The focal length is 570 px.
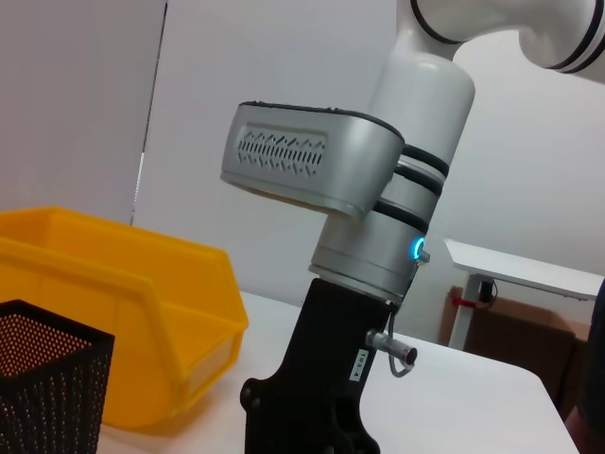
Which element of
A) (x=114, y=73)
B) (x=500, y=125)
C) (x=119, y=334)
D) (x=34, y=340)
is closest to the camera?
(x=34, y=340)

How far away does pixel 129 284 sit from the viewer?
0.391m

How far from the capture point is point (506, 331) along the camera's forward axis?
7.623 feet

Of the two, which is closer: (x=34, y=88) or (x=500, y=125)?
(x=34, y=88)

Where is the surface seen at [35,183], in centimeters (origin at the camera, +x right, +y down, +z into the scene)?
(-26.8, -4.7, 59.8)

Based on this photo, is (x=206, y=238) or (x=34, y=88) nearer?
(x=34, y=88)

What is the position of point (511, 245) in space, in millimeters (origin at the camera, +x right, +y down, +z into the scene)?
(928, 68, 2495)

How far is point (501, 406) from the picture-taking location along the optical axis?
625 mm

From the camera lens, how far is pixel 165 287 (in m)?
0.523

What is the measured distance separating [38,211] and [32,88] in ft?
0.419

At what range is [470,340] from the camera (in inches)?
92.08

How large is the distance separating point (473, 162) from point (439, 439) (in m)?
2.095

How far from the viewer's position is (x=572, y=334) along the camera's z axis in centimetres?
230.8

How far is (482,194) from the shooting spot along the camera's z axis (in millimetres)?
2474

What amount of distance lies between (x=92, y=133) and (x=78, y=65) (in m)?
0.087

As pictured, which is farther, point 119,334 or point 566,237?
point 566,237

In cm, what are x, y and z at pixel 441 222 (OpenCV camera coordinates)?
(63.6, -3.0, 252.0)

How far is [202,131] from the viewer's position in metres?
0.813

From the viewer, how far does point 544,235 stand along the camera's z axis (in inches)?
97.56

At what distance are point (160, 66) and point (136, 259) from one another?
0.381 metres

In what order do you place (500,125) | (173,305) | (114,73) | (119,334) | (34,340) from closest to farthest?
(34,340), (119,334), (173,305), (114,73), (500,125)

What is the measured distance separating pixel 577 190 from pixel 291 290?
6.613ft

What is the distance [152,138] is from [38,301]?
1.469 ft
